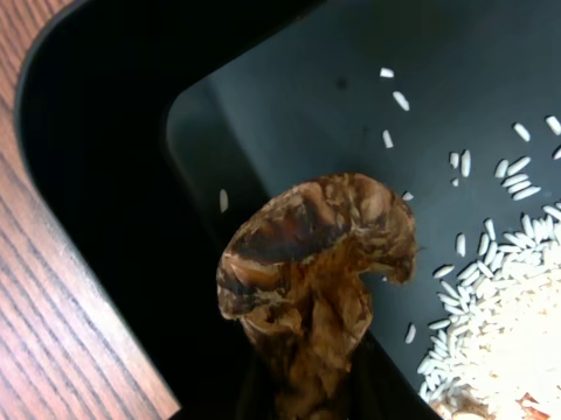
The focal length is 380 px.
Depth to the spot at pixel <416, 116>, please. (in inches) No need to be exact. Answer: 4
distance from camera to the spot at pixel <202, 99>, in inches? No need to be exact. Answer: 4
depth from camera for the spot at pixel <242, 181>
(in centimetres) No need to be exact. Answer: 11
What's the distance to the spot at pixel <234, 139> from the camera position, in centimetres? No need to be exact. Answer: 11
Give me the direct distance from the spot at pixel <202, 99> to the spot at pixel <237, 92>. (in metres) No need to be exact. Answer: 0.01
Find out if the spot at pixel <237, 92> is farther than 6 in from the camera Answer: no
